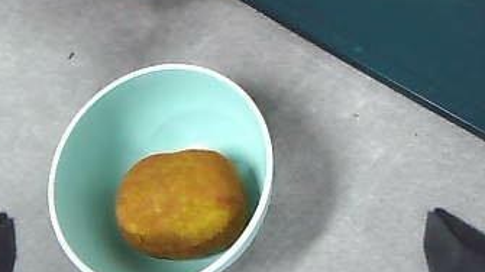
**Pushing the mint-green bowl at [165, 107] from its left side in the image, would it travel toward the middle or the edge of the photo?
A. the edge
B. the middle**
B

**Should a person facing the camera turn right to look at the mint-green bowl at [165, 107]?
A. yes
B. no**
A

